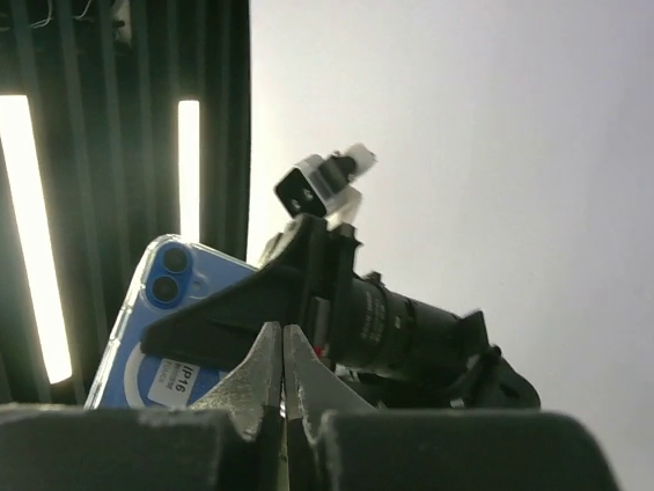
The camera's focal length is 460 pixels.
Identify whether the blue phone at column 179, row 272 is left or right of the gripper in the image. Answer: Left
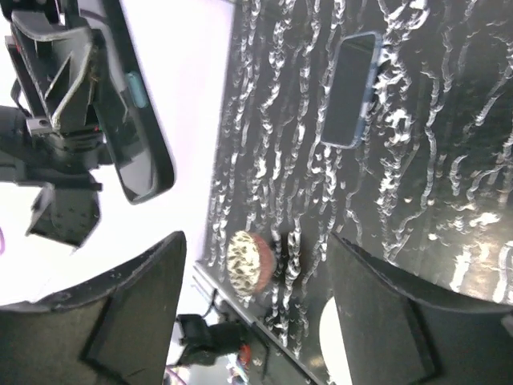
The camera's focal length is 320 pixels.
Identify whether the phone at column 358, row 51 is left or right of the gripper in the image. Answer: Right
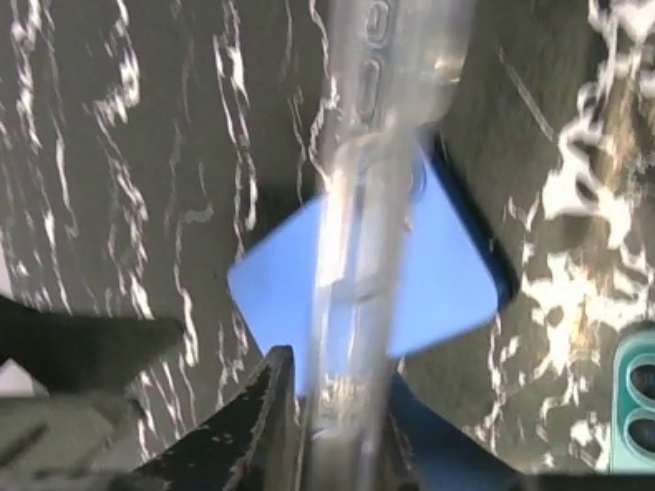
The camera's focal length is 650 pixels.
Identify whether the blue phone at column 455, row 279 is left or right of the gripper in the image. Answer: Right
